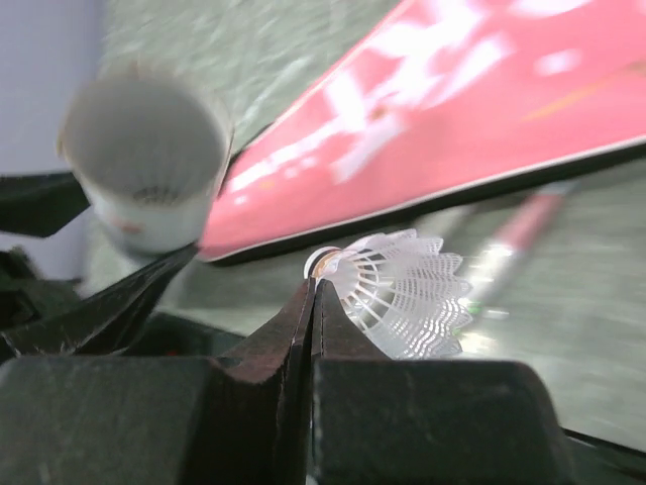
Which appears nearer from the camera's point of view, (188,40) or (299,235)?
(299,235)

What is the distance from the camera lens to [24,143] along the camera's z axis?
63.8 centimetres

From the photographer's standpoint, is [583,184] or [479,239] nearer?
[583,184]

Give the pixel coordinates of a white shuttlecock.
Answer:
(404, 293)

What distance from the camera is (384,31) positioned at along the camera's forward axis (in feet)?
1.152

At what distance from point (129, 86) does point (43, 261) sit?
25.94 inches

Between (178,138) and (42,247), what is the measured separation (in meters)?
0.648

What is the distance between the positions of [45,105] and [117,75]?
2.112ft

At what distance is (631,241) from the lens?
26.0 cm

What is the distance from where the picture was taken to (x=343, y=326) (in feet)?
0.321

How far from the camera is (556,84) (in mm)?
259

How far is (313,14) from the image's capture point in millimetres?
423

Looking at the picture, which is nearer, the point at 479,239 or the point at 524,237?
the point at 524,237

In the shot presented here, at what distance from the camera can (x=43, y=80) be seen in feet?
2.139

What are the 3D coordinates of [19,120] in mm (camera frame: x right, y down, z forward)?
(-500, -193, 631)

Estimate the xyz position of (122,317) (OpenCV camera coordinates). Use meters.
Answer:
(-0.120, 0.044, 0.226)

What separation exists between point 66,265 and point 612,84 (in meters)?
0.810

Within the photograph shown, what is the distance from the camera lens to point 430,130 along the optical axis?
31.0 cm
